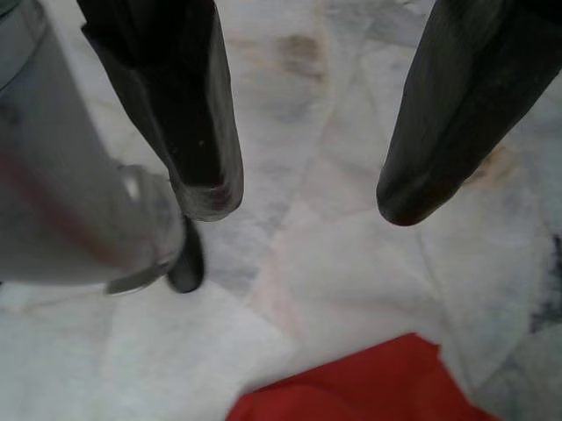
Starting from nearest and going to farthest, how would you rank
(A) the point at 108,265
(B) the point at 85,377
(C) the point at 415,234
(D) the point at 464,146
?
(D) the point at 464,146, (A) the point at 108,265, (B) the point at 85,377, (C) the point at 415,234

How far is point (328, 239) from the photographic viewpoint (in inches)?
24.40

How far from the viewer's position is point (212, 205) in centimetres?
8.5

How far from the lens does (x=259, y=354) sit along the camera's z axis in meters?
0.570

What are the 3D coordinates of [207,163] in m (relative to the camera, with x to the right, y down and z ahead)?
(-0.015, -0.010, 0.067)

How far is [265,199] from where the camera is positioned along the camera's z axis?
0.618m

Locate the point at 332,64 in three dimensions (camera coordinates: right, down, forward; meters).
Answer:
(0.097, -0.298, 0.685)

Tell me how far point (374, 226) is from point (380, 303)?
0.453 feet

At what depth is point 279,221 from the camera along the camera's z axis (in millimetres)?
614

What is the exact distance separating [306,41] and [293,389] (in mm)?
634

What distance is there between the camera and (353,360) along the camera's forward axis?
56.5 cm

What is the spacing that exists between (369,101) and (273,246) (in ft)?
1.125

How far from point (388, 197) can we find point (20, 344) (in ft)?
2.122

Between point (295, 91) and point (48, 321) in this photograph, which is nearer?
point (48, 321)

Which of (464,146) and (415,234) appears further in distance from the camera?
(415,234)

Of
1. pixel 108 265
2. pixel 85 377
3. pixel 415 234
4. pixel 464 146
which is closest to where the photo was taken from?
pixel 464 146

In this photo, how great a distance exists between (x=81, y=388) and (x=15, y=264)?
0.491 m

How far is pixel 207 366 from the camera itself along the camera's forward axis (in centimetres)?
55.7

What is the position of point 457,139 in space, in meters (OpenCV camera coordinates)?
(0.032, -0.014, 0.064)

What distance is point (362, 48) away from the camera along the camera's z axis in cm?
70.1

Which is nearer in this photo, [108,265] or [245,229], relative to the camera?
[108,265]

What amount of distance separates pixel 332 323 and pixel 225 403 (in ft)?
0.709

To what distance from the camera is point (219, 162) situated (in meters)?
0.068
